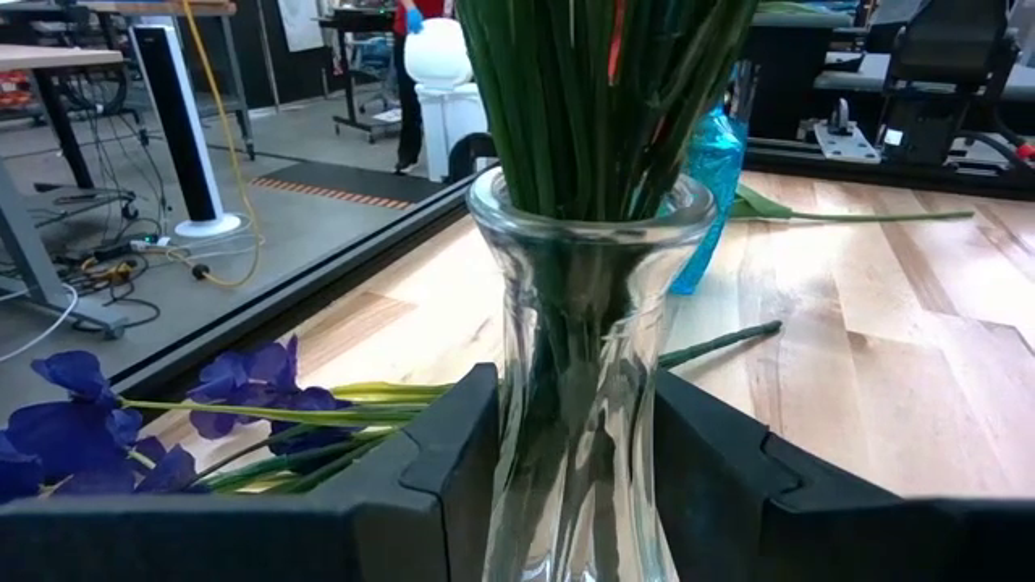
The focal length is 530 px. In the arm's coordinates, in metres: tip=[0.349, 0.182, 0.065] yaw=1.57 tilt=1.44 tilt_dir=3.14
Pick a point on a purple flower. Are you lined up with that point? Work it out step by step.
Purple flower: pixel (76, 434)
Going straight down, the gripper lands: below the image
Error right in the image ≈ -0.124 m
Error up in the image ≈ 0.013 m
Image right, in the arm's axes = (cos(yaw), sin(yaw)) = (cos(1.57), sin(1.57)) = (0.001, 1.000)
Image up, in the arm's axes = (-sin(yaw), cos(yaw)) = (-1.000, 0.001)
Move = error right × image right + error up × image up = -0.124 × (0.001, 1.000) + 0.013 × (-1.000, 0.001) = (-0.013, -0.124) m
Goal = tip + move = (0.349, 0.182) + (-0.013, -0.124) = (0.336, 0.058) m
Length of the move = √((-0.013)² + (-0.124)²) = 0.125 m
Lined up (within 0.02 m)? 0.125 ≥ 0.02, so no
